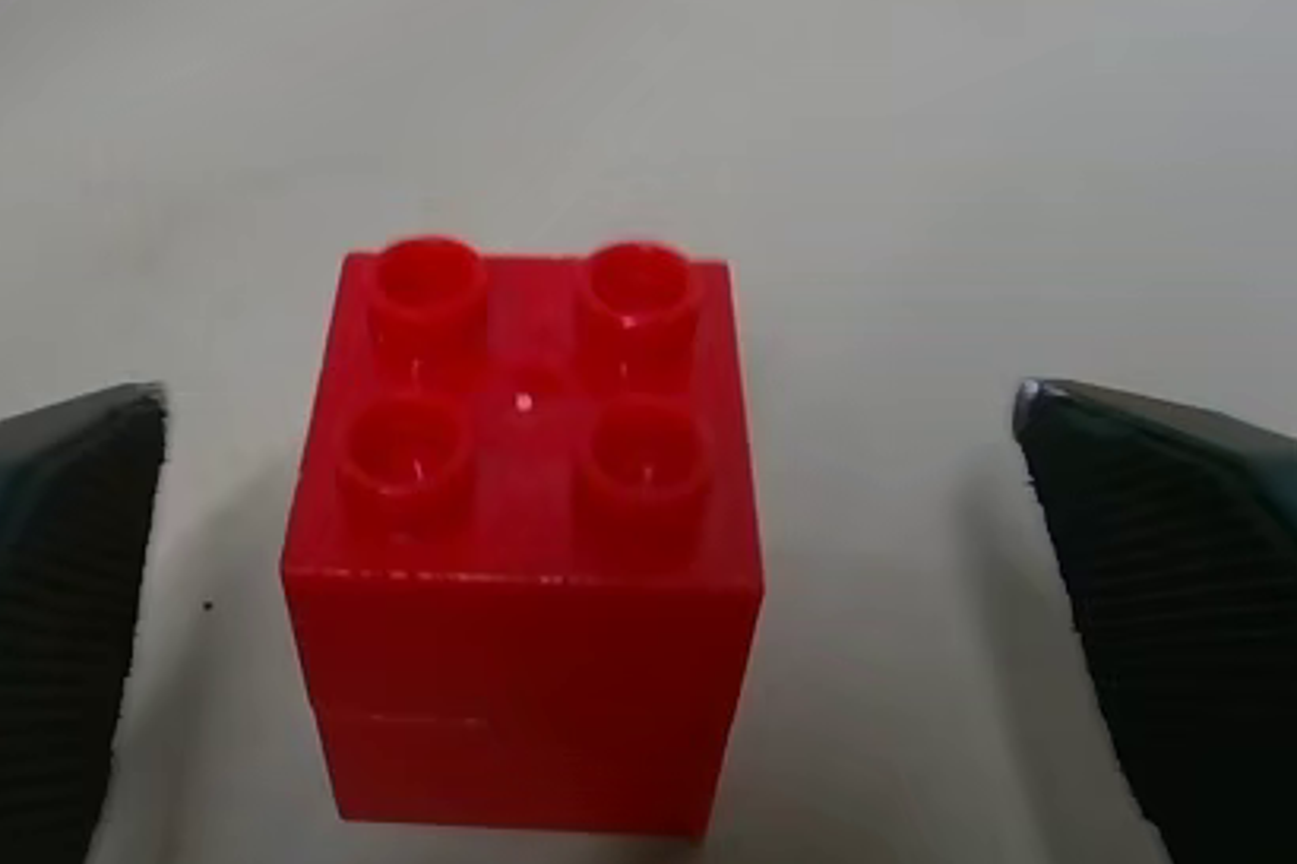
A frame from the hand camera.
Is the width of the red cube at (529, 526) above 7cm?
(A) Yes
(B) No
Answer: B
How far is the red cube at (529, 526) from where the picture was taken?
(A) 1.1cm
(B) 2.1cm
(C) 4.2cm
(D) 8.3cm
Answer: D
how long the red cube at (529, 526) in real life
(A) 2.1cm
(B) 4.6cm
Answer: B
